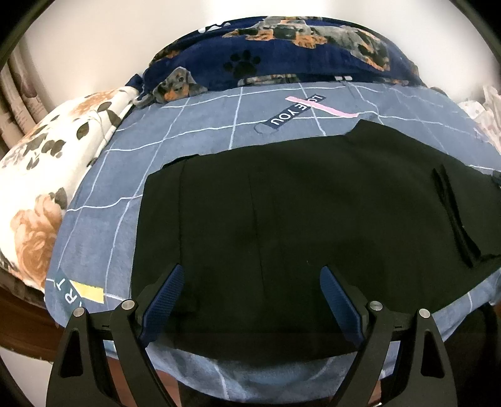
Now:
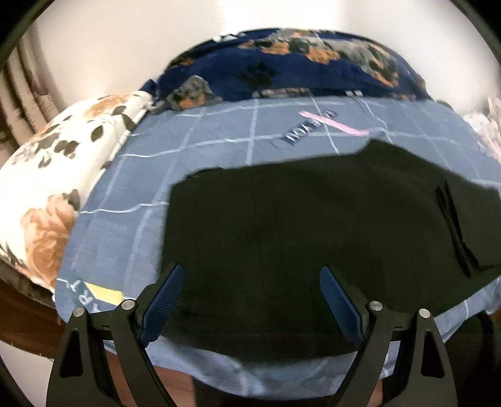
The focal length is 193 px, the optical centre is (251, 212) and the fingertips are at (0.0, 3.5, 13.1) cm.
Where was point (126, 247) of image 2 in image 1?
[107, 243]
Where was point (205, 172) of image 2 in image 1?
[182, 160]
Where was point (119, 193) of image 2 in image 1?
[104, 190]
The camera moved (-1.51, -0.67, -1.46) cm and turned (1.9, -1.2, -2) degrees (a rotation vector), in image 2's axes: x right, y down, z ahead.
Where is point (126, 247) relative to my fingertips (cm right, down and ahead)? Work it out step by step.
In image 1: (107, 243)
Lens distortion: too large to triangulate
Depth ~ 19.7 cm
Right of the camera ~ -15.2 cm
Down from the camera ~ 4.3 cm
From the fingertips = (right, down, depth) - fingertips = (-15.2, 4.3, 19.7) - (0.0, 3.5, 13.1) = (-15.2, 0.8, 6.6) cm
Is that point where the fingertips would close? no
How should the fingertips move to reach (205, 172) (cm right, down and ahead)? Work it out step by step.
In image 1: (182, 160)
Lens distortion: too large to triangulate
Depth ~ 21.2 cm
Right of the camera ~ -5.2 cm
Down from the camera ~ -4.5 cm
From the fingertips = (right, down, depth) - fingertips = (-5.2, -4.5, 21.2) - (0.0, 3.5, 13.1) = (-5.2, -8.0, 8.1) cm
Is that point where the fingertips would close? no
